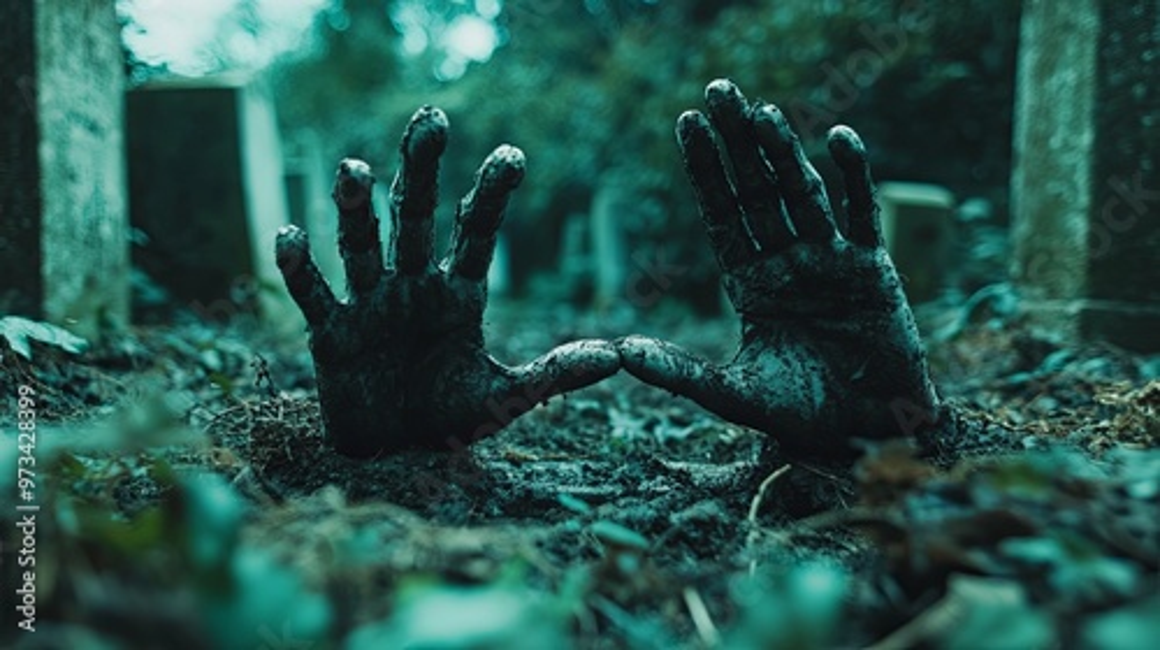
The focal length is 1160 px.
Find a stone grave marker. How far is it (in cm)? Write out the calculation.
Position in the image: (209, 196)
Edge pixels: (186, 80), (233, 316)
Apparent span = sqrt((233 - 186)^2 + (316 - 80)^2) = 241 px
Physical span: about 65.0 cm
Distance = focal length * physical span / apparent span = 1160 * 65.0 / 241 = 312.9 cm
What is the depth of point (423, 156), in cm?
129.1
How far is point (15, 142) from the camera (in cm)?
194.8
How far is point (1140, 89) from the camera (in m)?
2.157
